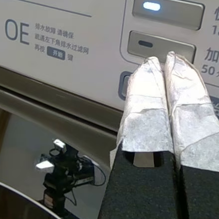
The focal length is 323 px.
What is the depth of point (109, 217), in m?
0.07
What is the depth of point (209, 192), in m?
0.08
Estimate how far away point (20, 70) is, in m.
0.19
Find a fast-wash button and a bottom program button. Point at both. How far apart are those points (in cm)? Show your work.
Fast-wash button: pixel (168, 9), depth ≈ 14.6 cm
Bottom program button: pixel (151, 44), depth ≈ 15.4 cm
Gap across the image ≈ 1.7 cm
Depth gap = 15.4 - 14.6 = 0.8 cm
Straight-line distance = √(gap across the image² + depth gap²) = √(1.7² + 0.8²) = 1.9 cm
